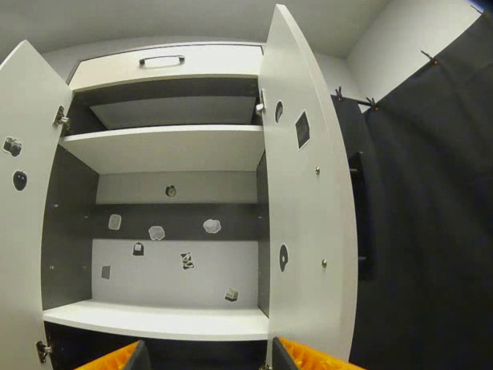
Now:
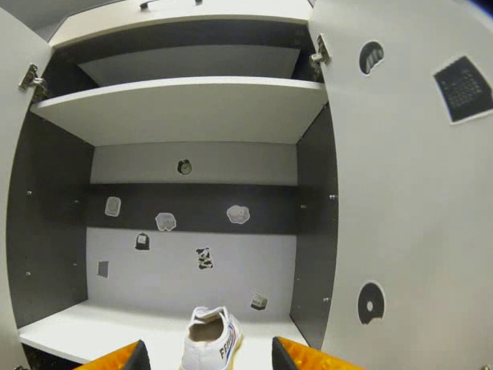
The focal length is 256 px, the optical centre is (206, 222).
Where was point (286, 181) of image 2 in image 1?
[248, 200]
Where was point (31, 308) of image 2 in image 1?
[53, 296]
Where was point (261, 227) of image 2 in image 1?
[230, 235]
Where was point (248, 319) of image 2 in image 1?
[224, 308]
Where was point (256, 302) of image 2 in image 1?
[229, 294]
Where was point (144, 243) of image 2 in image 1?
[140, 250]
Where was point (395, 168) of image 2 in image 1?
[288, 179]
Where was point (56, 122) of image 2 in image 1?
[75, 153]
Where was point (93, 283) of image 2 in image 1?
[97, 284]
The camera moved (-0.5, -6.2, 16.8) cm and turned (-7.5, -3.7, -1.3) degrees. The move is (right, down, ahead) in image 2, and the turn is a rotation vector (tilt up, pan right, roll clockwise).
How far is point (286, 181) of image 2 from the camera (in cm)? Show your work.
Match in image 1: (248, 200)
Lens distortion: too large to triangulate
Depth by eye ~ 53.7 cm
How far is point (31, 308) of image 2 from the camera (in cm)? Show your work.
Match in image 1: (53, 296)
Lens distortion: too large to triangulate
Depth by eye ~ 37.1 cm
